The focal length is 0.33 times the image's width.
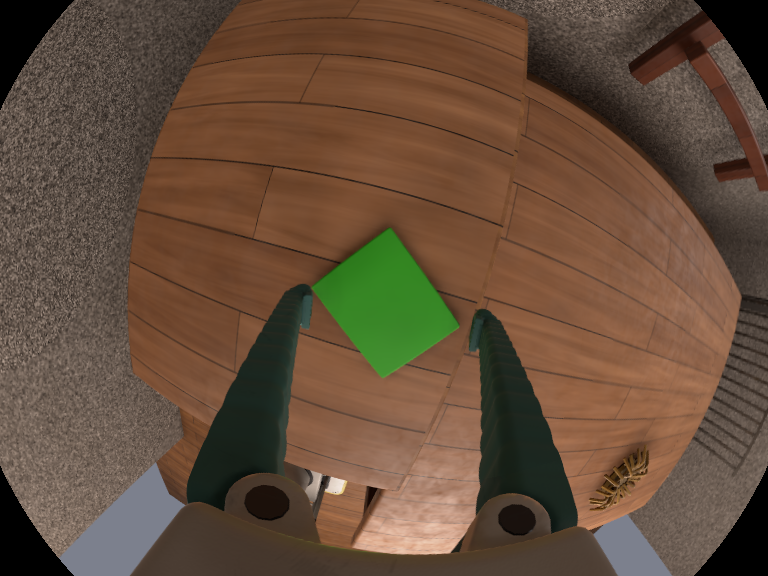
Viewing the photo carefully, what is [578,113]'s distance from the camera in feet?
1.19

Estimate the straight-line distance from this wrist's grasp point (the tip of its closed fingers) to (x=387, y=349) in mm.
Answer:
58

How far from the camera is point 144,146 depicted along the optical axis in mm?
681

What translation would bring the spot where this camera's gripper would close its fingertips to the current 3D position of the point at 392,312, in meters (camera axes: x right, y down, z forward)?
(0.001, -0.002, 0.025)

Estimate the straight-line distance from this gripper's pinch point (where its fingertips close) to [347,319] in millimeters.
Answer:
65

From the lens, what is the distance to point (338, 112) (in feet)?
0.99

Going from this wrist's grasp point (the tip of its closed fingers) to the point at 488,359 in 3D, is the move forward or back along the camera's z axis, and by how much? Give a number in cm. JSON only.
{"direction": "back", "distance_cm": 14.1}

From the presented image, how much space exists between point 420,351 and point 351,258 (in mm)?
152

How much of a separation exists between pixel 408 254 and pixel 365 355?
145 mm

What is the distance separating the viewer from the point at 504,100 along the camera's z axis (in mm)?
287

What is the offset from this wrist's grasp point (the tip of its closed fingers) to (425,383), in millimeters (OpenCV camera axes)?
(50, 104, 44)

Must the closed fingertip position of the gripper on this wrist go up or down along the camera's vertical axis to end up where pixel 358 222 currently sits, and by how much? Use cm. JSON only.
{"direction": "up", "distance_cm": 11.8}

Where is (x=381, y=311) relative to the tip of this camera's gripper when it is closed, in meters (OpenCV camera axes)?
(-0.013, -0.003, 0.025)

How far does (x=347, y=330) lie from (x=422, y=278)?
11.9 centimetres

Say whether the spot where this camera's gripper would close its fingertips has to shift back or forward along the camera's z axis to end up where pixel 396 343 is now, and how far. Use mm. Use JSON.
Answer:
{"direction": "forward", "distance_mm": 30}

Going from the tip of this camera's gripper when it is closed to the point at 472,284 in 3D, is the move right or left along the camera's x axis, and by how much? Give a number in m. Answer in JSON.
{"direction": "right", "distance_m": 0.108}

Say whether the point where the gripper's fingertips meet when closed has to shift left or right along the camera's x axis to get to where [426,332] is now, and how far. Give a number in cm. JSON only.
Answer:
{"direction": "right", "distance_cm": 4.6}

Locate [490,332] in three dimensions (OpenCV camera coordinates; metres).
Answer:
(0.096, 0.040, 0.213)

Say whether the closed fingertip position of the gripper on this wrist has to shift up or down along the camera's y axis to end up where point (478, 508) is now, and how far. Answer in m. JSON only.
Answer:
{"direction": "down", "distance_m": 0.044}

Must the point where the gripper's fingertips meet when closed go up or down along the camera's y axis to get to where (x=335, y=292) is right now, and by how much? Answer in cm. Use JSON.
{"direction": "up", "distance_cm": 2.7}
